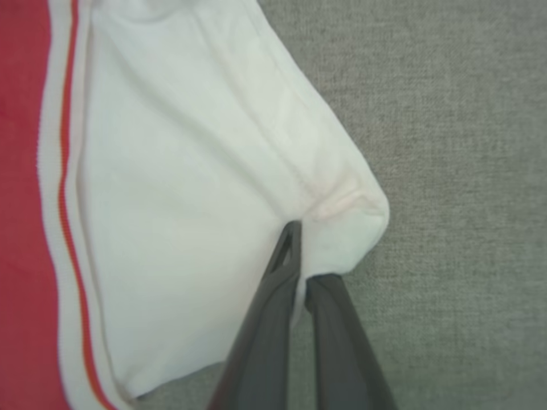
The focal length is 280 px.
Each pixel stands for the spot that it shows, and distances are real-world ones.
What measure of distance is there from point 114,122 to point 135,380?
0.10 metres

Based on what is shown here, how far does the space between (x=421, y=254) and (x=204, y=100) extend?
0.09 m

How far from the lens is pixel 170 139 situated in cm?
10.3

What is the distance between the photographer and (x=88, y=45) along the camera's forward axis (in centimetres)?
10.4

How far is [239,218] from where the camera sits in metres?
0.10

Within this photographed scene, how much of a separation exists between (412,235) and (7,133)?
15.4 centimetres

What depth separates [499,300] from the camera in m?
0.09

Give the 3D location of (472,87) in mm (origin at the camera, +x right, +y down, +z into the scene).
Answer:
(69, -41, 91)

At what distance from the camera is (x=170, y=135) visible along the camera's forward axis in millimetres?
103

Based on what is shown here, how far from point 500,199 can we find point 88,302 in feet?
0.49

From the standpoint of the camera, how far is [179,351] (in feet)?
0.34

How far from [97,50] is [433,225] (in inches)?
5.33

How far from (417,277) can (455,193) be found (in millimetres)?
31

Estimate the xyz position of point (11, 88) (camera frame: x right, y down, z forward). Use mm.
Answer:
(-101, -45, 109)

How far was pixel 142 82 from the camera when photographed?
4.05 inches

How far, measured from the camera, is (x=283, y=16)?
0.10 meters

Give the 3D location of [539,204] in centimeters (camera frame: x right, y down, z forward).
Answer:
(9.0, 0.0, 8.7)

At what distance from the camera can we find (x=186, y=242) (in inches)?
4.02
